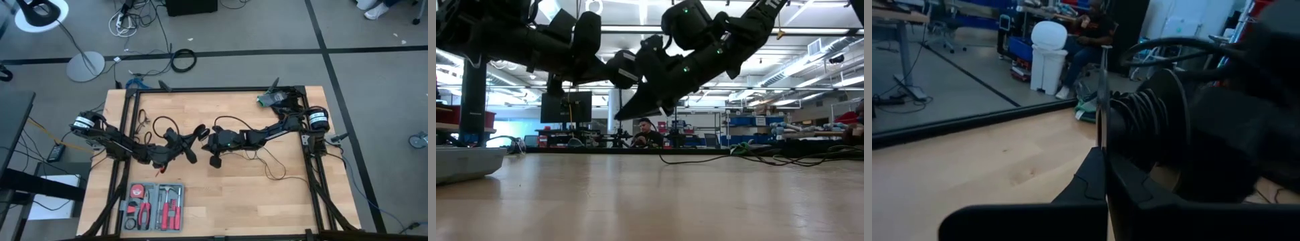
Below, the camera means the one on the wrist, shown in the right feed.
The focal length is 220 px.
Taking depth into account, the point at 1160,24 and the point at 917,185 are fourteen feet apart.
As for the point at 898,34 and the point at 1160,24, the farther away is the point at 1160,24.
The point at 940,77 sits nine feet from the camera.
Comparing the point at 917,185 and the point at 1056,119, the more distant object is the point at 1056,119.
